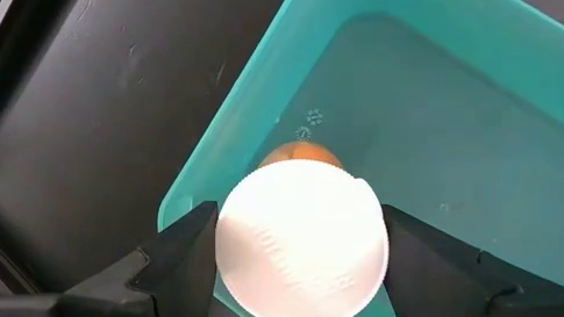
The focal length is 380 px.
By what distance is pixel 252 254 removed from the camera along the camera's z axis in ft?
0.306

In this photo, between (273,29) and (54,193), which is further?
(54,193)

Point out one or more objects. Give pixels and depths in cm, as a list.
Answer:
- white cap (301,244): 9.2 cm

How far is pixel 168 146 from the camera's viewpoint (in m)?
0.193

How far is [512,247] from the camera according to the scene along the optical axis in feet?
0.537

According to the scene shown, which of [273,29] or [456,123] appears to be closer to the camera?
[273,29]

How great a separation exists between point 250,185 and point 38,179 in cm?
18.3

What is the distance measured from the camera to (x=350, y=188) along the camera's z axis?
9.2cm

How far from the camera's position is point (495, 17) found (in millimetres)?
106

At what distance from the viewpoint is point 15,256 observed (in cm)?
22.9

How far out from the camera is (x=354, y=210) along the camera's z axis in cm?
9.2

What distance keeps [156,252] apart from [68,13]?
0.181m

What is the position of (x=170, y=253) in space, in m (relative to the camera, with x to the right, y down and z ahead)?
(-0.022, 0.018, 0.072)

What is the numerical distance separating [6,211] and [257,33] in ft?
0.629

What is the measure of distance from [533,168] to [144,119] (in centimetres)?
18.0

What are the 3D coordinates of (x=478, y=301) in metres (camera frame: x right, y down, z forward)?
(0.032, 0.024, 0.064)

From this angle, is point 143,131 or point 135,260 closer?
point 135,260

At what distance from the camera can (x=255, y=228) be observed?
9.3cm
